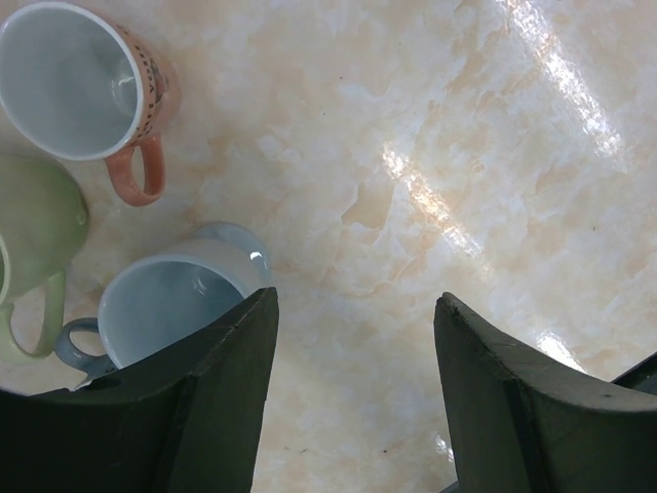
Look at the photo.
* **the point at (270, 394) depth from viewpoint (centimeters):** 36.3
* **depth order the point at (410, 282) vs the point at (392, 25) - farther:** point at (410, 282)
* **3D distance between the point at (410, 282) and the point at (392, 25) (centimeters):** 17.5
* **the point at (567, 88)–the point at (369, 68) distance (centimeters):** 13.1
* **the point at (270, 394) → the point at (292, 266) length (centimeters):** 11.4
* **the point at (292, 266) depth estimate (centimeters):** 32.7
* **the point at (369, 68) distance from viewpoint (centimeters):** 28.2
